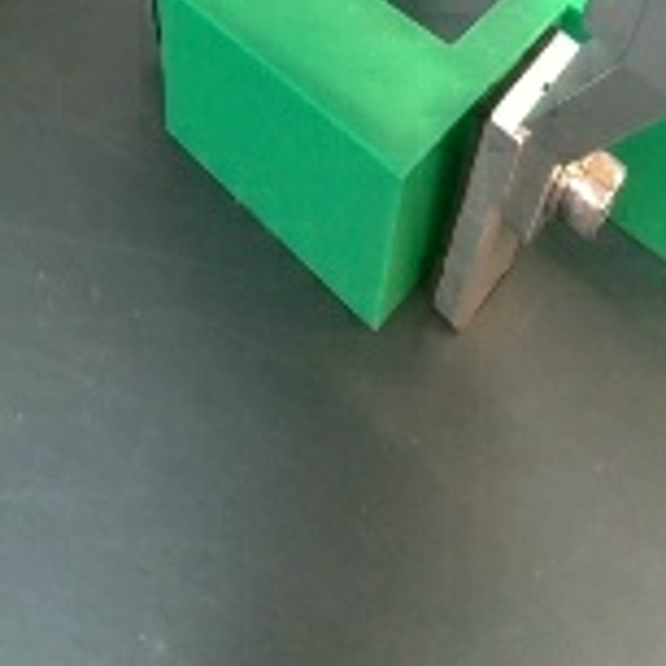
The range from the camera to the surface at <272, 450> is 11.7 cm.
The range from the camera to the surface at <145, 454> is 11.4 cm.
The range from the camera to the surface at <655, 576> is 11.5 cm.
